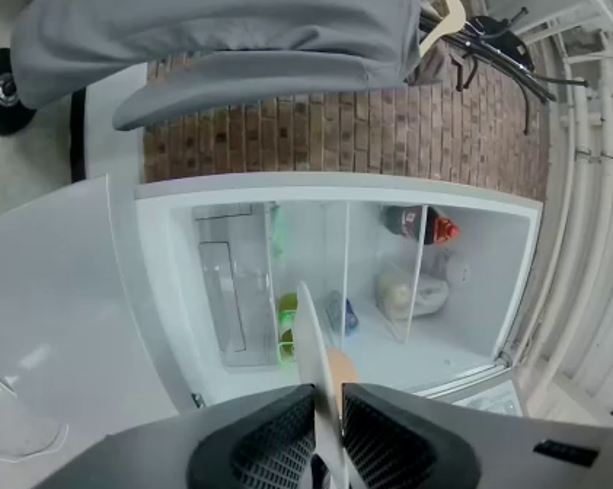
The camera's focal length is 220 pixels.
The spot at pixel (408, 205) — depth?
~58 cm.
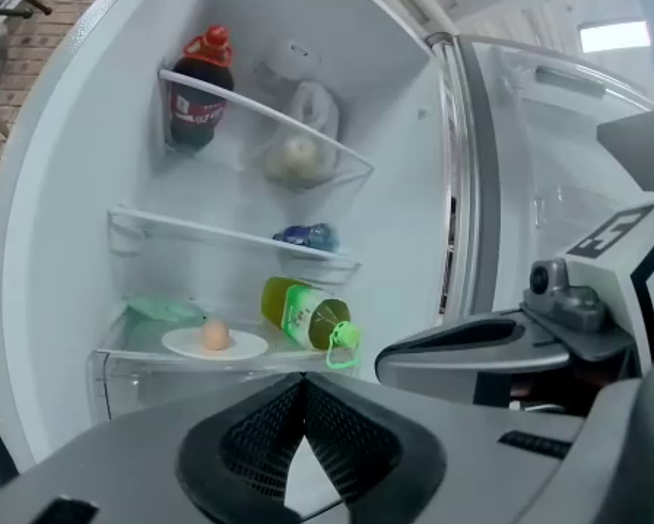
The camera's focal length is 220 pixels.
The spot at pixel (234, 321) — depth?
~51 cm.
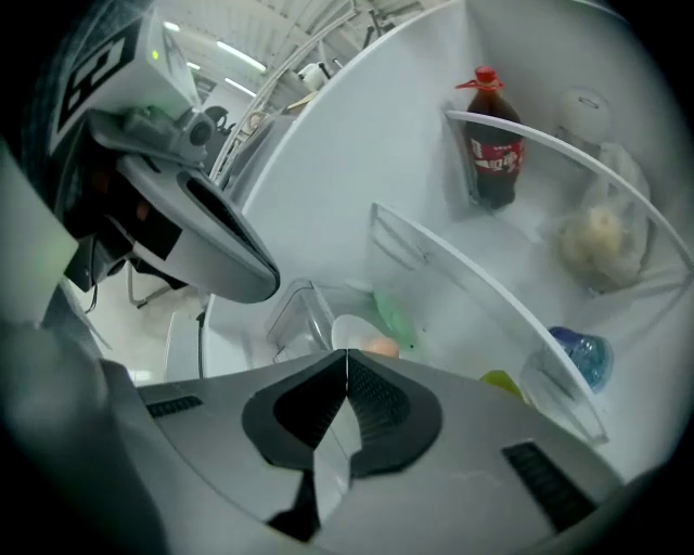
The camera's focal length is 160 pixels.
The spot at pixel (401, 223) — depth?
~29 cm.
